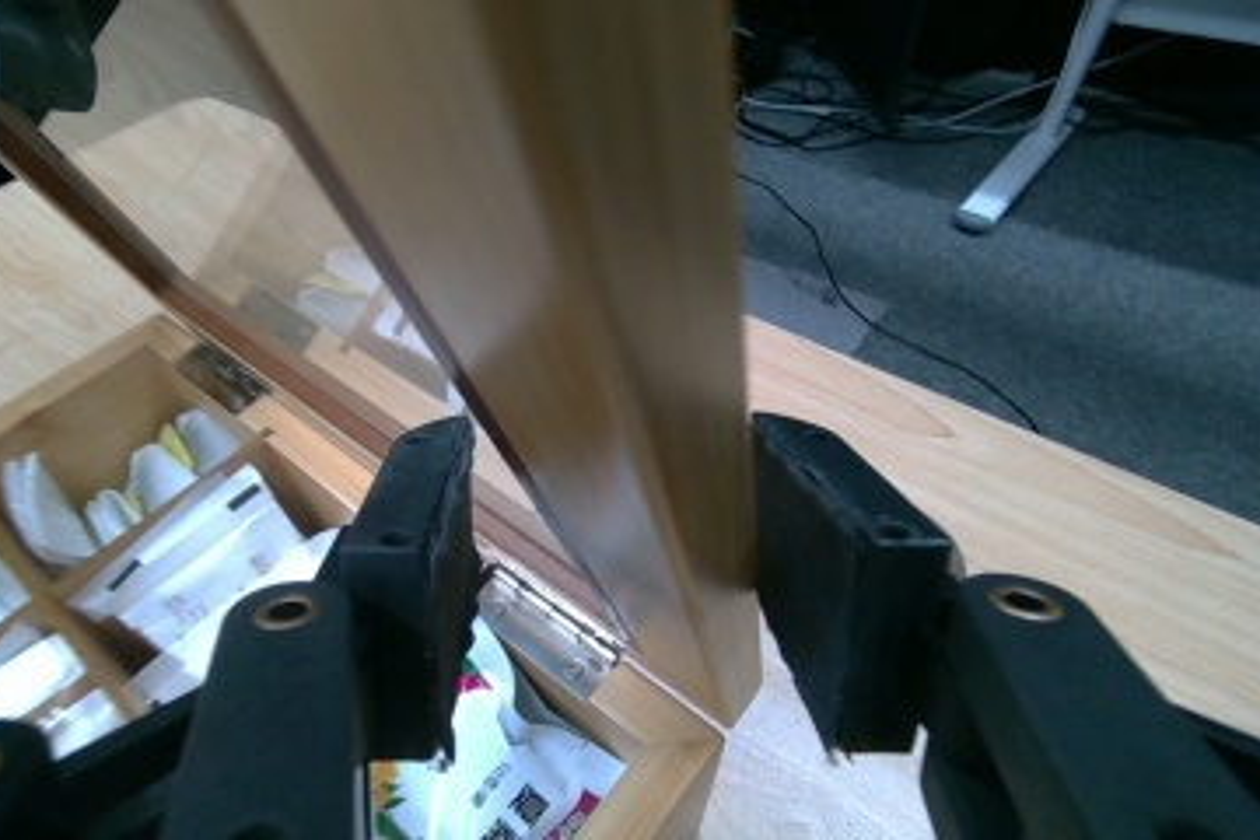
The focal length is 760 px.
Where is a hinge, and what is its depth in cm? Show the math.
Location: (547, 628)
Opposite edges: (518, 649), (558, 597)
Span in the image = √((558 - 518)² + (649 - 597)²) = 66 px
True span ≈ 1.5 cm
Depth = focal length × true span / span in the image = 760 × 1.5 / 66 = 17.3 cm
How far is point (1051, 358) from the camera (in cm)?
119.5
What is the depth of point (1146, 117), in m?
1.596
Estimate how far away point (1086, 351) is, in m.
1.196
